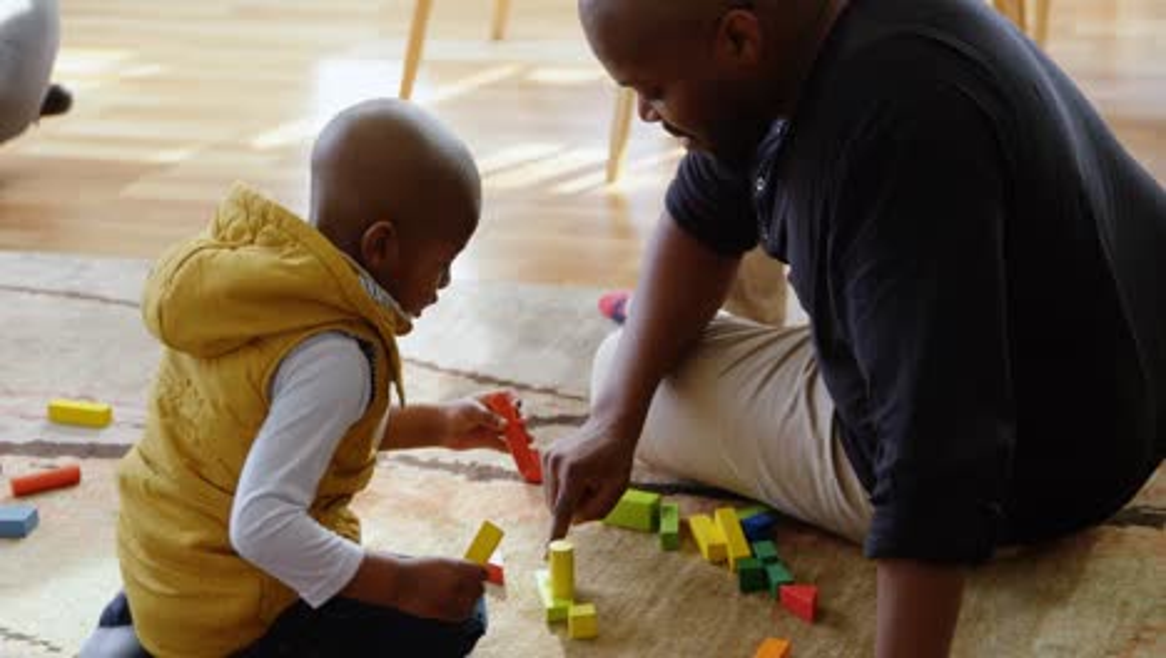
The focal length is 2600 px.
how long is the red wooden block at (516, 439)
0.10 m.

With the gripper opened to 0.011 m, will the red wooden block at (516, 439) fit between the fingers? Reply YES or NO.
NO.

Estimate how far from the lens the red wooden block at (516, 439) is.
2.56 m.

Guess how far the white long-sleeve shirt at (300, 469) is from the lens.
2.19 m.

